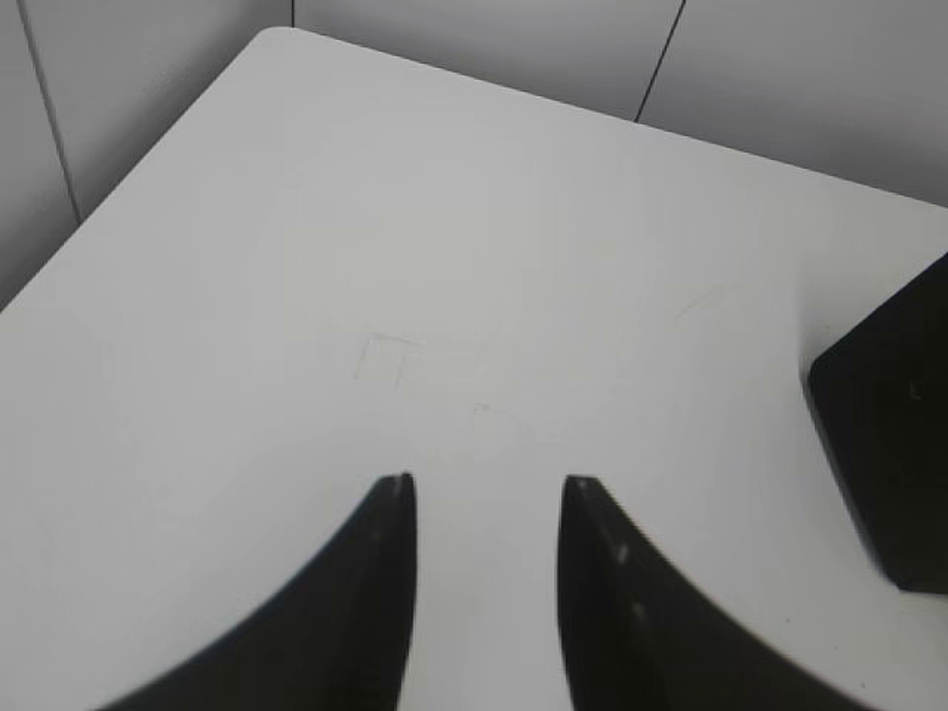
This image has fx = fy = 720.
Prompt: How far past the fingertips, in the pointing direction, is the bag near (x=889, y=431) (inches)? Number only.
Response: 11.2

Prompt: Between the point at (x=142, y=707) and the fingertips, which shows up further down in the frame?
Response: The point at (x=142, y=707).

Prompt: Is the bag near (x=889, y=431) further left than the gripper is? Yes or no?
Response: No.

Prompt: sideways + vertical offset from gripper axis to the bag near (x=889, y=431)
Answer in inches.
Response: 9.4 right, then 5.2 down

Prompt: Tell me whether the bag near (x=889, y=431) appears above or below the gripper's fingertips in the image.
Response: Above.

